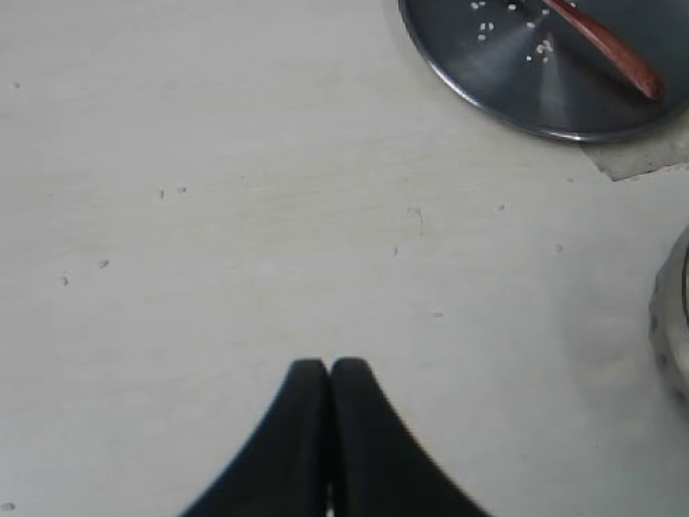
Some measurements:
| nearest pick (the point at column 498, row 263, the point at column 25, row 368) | The point at column 25, row 368 |
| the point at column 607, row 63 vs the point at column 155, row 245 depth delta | 8.9 centimetres |
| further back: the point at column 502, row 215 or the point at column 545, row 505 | The point at column 502, row 215 |
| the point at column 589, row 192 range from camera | 40.0 centimetres |
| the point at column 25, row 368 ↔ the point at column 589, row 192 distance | 31.0 centimetres |
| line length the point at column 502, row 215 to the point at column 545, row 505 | 14.8 centimetres |
